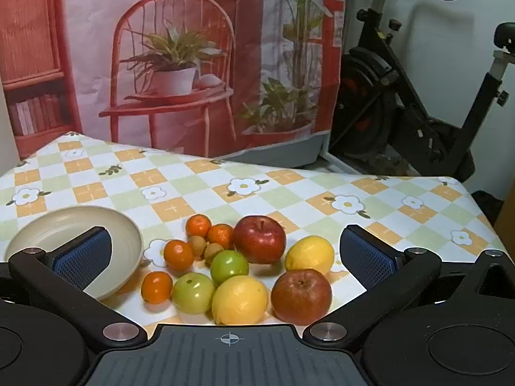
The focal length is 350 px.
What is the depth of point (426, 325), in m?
0.053
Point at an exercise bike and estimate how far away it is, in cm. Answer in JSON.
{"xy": [379, 113], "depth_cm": 138.9}
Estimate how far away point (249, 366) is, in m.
0.049
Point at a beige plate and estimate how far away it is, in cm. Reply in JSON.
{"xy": [62, 225], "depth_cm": 48.1}
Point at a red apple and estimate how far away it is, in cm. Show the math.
Pixel: (258, 236)
Opposite edges: (232, 239), (285, 239)
Size in the image = 285 - 232 = 53 px
Real size: about 6.6 cm
Depth = focal length * real size / size in the image = 350 * 6.6 / 53 = 43.6 cm
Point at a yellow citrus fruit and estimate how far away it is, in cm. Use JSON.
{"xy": [240, 300], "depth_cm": 33.7}
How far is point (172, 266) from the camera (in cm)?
42.2
